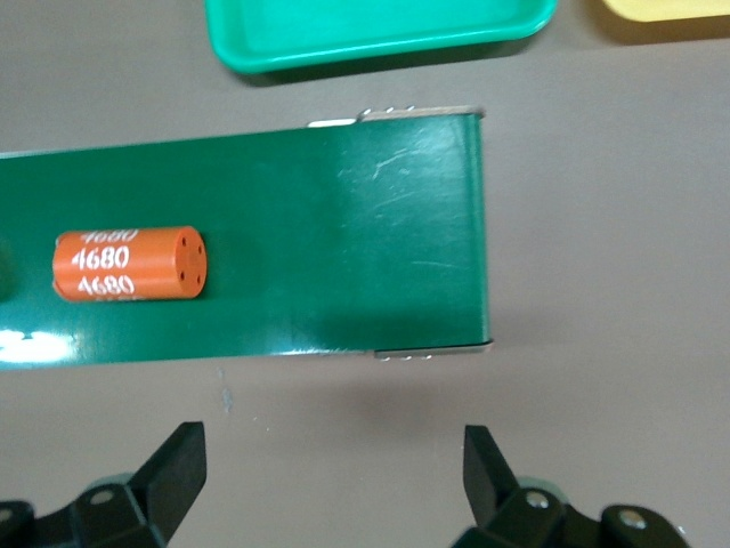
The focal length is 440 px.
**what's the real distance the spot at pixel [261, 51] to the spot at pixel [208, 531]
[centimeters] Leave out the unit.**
41.8

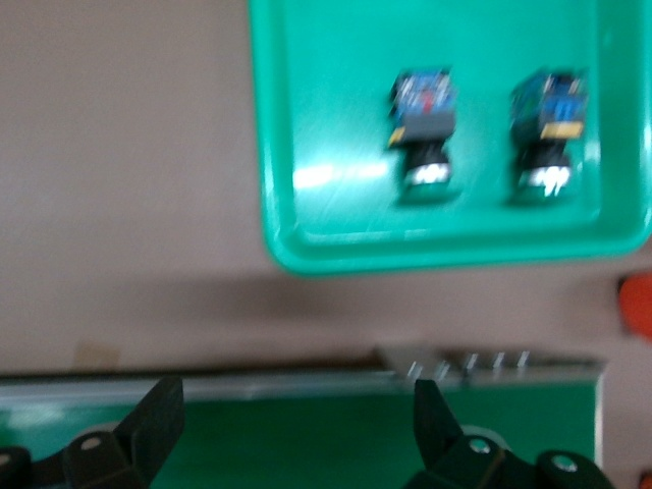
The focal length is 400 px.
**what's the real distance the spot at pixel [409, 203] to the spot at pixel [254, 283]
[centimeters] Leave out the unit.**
11.8

